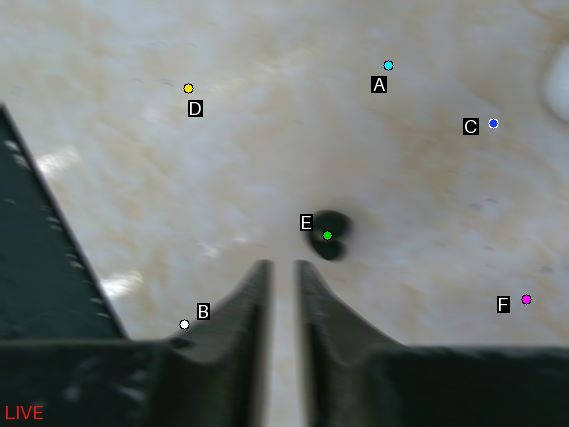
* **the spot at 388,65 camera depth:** 18.1 centimeters
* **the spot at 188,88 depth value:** 19.7 centimeters
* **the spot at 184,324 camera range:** 23.8 centimeters
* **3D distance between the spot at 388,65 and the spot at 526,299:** 14.6 centimeters
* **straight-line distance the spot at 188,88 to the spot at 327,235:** 10.4 centimeters
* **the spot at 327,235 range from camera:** 20.1 centimeters
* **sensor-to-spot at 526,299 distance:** 20.4 centimeters
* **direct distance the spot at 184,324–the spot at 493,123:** 20.5 centimeters
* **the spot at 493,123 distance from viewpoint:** 18.2 centimeters
